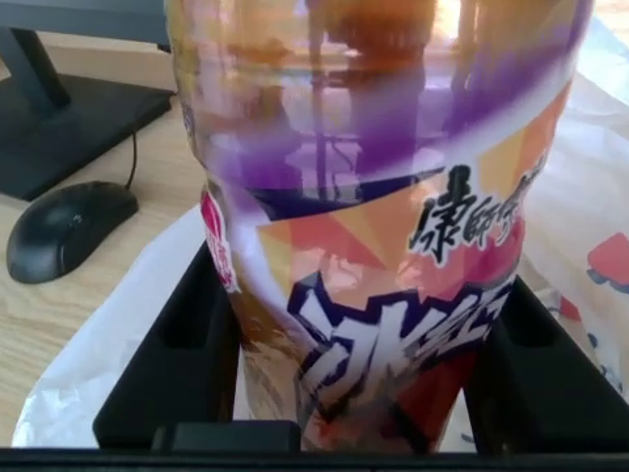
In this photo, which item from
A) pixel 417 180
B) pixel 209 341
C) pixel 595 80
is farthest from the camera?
pixel 595 80

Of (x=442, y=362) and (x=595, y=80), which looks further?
(x=595, y=80)

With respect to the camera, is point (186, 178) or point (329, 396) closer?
point (329, 396)

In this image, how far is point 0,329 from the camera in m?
0.247

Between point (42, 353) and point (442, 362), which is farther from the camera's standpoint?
point (42, 353)

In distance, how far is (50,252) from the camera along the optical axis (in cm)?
26.1

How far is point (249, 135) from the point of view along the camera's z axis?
6.2 centimetres

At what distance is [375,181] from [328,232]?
0.035ft

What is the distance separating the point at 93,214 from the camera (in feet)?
0.932

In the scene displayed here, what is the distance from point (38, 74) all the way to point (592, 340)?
0.483 metres

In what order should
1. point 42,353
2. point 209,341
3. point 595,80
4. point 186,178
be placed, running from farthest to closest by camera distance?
point 186,178 > point 42,353 > point 595,80 > point 209,341

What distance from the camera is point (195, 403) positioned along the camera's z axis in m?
0.069

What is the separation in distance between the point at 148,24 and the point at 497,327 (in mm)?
259

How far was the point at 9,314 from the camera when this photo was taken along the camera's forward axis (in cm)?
25.5

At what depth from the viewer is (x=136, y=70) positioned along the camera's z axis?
495mm

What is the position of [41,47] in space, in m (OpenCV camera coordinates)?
(-0.257, -0.177, 0.397)

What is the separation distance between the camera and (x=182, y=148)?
0.383m

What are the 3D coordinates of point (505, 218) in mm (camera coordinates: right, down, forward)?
(31, -3, 69)

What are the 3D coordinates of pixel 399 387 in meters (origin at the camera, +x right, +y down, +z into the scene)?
(0.016, 0.028, 0.080)

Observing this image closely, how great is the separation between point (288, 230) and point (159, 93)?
17.20 inches

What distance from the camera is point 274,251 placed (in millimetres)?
69

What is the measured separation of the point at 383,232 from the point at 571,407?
41mm

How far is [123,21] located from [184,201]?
125 millimetres
